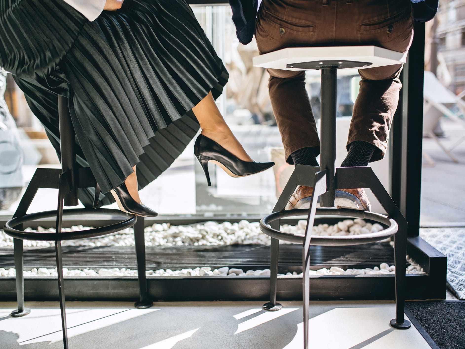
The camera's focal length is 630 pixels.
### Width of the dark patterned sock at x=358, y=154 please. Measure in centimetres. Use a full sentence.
Edge to edge, the dark patterned sock at x=358, y=154 spans 10.1 centimetres.

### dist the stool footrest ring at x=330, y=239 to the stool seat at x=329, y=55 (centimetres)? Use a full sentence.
The vector from the stool footrest ring at x=330, y=239 to the stool seat at x=329, y=55 has a length of 43.7 centimetres.

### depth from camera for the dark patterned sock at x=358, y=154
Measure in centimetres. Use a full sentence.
The dark patterned sock at x=358, y=154 has a depth from the camera of 164.4 centimetres.

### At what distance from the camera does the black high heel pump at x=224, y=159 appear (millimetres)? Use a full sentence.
The black high heel pump at x=224, y=159 has a depth from the camera of 1851 millimetres.

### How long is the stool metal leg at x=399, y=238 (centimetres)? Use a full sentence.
The true length of the stool metal leg at x=399, y=238, not its pixel size, is 43.3 centimetres.

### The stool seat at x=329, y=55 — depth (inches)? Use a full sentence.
Seen from the camera, the stool seat at x=329, y=55 lies at a depth of 56.8 inches.

